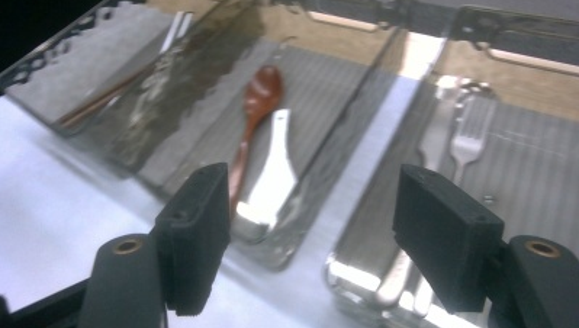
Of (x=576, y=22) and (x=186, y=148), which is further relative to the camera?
(x=186, y=148)

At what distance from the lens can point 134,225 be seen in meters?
0.290

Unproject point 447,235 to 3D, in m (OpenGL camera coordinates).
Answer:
(0.038, -0.017, -0.076)

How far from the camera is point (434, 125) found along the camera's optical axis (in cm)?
29.5

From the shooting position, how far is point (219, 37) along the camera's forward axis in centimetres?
34.3

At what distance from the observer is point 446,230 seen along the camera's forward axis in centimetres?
7.7

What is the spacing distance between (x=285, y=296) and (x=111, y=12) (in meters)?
0.387

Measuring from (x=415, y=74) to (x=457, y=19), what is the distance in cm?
6.7

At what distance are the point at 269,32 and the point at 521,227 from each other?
1.054 feet

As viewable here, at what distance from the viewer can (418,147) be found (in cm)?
28.5

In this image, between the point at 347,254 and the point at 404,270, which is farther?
the point at 404,270

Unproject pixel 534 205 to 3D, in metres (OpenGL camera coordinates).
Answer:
(0.189, -0.032, -0.244)

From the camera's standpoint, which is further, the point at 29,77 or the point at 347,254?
the point at 29,77

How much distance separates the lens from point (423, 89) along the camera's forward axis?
25.1cm

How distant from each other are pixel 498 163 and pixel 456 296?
0.782ft

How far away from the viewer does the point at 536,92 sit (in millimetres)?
288

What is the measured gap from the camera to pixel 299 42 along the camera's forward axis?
382 millimetres

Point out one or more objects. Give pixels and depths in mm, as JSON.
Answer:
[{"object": "fork", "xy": [467, 140], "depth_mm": 282}]
